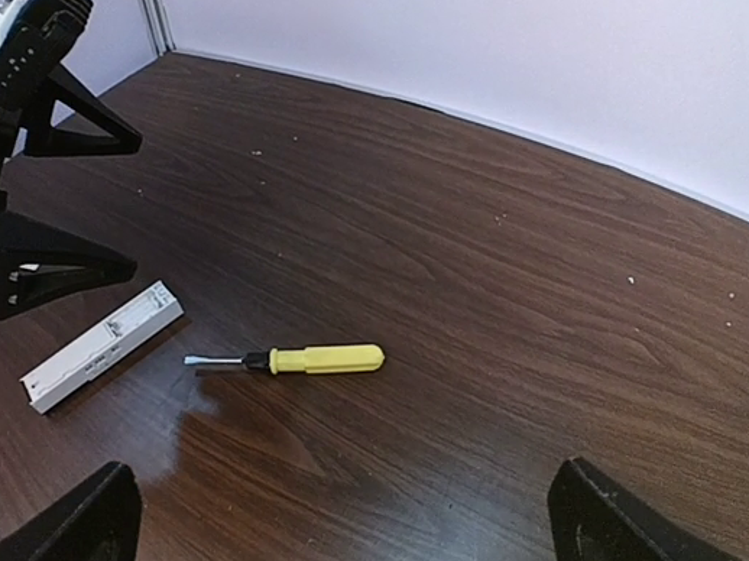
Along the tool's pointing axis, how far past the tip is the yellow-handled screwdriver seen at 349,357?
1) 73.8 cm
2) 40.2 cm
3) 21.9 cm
3
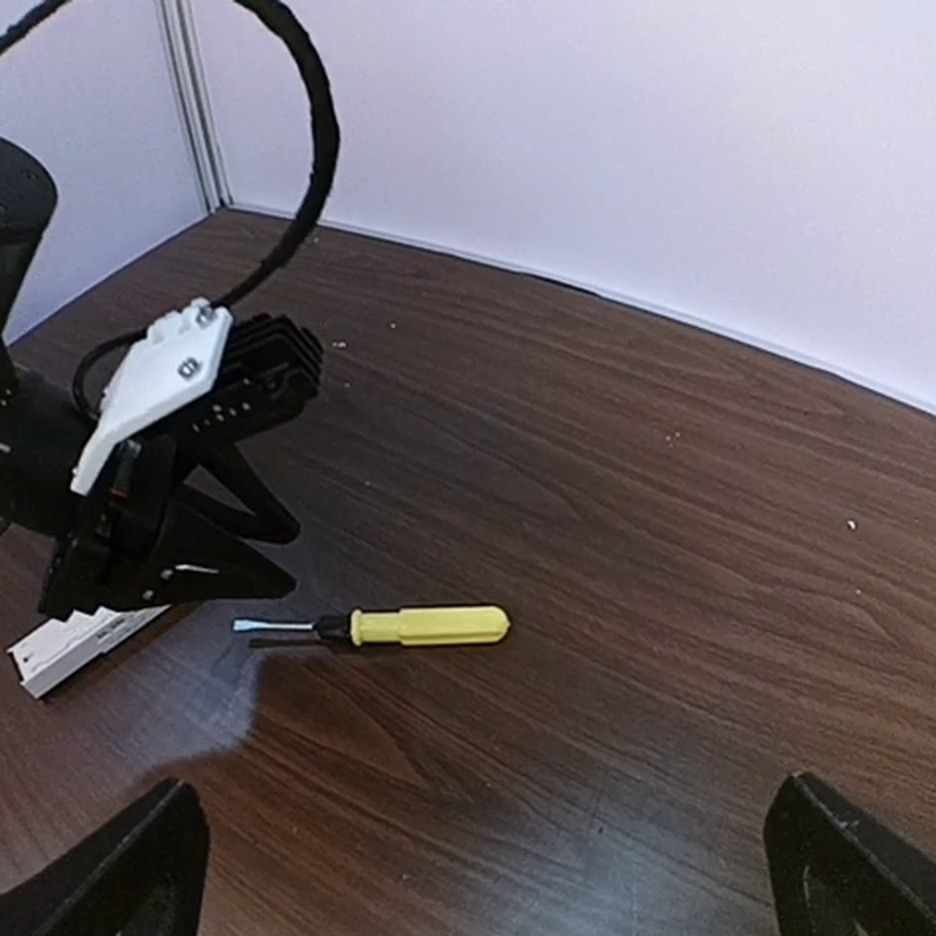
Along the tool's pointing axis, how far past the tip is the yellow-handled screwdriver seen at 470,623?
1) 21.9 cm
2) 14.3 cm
1
